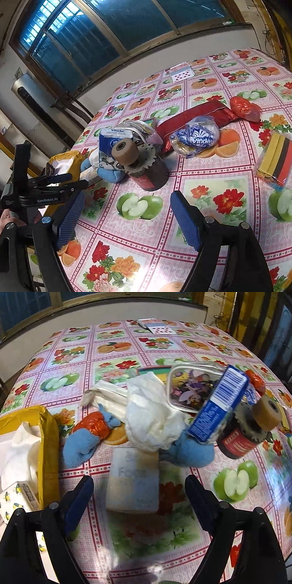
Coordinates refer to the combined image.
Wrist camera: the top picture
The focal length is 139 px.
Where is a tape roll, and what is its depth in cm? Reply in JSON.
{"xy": [124, 149], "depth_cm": 16.9}
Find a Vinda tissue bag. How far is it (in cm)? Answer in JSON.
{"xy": [195, 136], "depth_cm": 18.8}
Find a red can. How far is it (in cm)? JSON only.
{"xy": [148, 175], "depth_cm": 18.7}
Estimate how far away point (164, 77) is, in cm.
52.3
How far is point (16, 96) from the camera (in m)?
1.442
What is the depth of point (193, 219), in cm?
7.2
